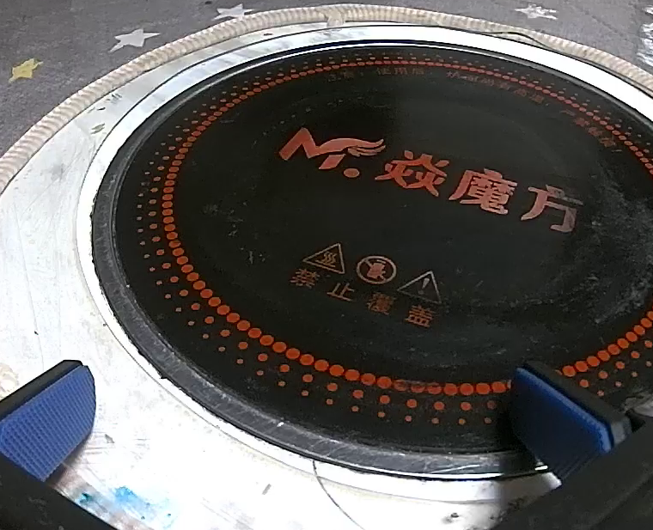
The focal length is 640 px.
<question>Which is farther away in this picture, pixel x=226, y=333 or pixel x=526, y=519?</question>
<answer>pixel x=226, y=333</answer>
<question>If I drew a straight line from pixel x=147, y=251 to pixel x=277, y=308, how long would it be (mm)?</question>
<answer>53 mm</answer>
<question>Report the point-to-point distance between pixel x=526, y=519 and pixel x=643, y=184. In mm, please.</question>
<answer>189 mm</answer>
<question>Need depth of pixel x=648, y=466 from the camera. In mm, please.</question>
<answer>75 mm</answer>
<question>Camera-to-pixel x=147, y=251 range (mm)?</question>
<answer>193 mm</answer>
